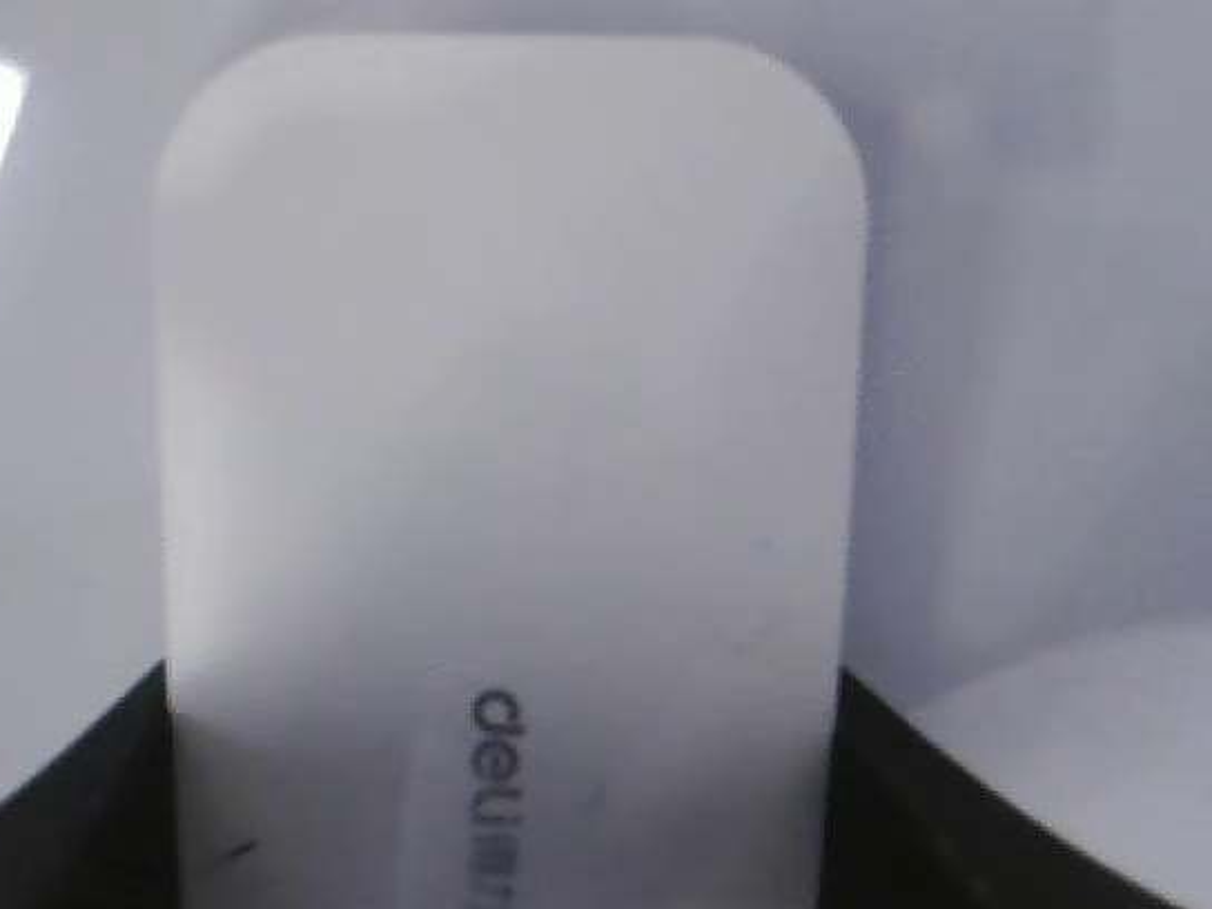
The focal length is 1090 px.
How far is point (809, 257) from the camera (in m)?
0.092
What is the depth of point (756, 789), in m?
0.100
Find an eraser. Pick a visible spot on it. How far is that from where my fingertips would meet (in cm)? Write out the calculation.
Where the fingertips would meet: at (493, 723), depth ≈ 12.1 cm
Eraser: at (513, 448), depth ≈ 9.5 cm
Ahead = object depth − fingertip depth = 9.5 − 12.1 = -2.6 cm
Right of the fingertips ≈ 0.2 cm
Down from the fingertips ≈ -2.9 cm
Straight-line distance = √(ahead² + right² + down²) = √((-2.6)² + 0.2² + (-2.9)²) = 3.9 cm
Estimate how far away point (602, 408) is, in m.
0.094
